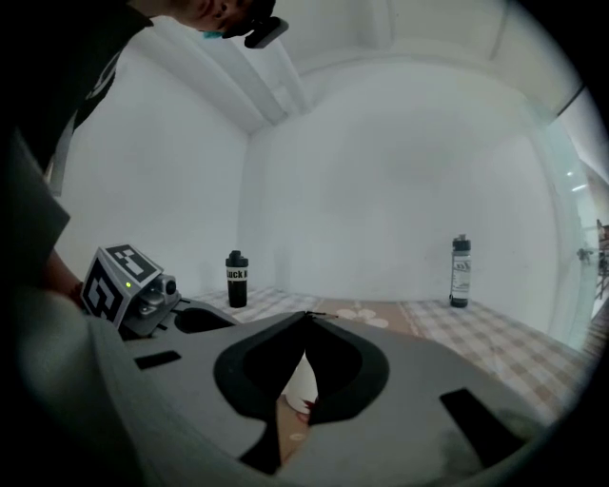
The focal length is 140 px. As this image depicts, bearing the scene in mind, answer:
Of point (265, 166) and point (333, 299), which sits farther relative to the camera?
point (265, 166)

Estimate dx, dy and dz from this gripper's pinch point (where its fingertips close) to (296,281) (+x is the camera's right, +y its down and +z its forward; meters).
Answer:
(-0.036, 0.154, 0.599)

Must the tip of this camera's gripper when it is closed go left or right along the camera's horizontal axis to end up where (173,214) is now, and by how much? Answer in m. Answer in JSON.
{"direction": "left", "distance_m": 0.595}

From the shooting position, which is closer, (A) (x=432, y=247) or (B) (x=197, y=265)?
(A) (x=432, y=247)

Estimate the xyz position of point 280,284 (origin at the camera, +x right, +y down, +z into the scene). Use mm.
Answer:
(-132, 239, 740)

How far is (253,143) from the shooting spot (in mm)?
916

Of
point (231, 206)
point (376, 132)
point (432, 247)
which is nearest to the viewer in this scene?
point (432, 247)

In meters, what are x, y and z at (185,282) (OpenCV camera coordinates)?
(-0.568, 0.198, 0.547)

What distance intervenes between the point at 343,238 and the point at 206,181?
785 mm

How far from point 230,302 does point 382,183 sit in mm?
823

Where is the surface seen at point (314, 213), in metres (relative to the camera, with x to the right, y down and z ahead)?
(0.047, -0.132, 0.697)

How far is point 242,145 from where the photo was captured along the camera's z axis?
89.0 centimetres

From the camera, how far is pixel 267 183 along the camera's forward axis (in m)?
0.823

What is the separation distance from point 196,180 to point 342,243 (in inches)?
31.75

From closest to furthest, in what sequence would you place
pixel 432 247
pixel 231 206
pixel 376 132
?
pixel 432 247 → pixel 376 132 → pixel 231 206

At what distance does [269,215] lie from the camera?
797 mm

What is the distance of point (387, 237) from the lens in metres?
0.565

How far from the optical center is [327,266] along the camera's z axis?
0.652 meters

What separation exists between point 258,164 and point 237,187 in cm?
21.3

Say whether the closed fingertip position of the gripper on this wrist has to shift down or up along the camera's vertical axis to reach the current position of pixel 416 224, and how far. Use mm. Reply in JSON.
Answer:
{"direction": "up", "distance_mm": 123}

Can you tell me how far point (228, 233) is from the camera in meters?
0.813

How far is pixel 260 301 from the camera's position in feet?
1.887

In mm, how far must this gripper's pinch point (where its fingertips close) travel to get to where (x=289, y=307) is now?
465

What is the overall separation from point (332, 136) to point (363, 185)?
35.6 centimetres

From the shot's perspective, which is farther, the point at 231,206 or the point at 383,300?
the point at 231,206

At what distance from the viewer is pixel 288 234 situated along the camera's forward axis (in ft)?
2.430

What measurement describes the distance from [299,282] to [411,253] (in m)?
0.534
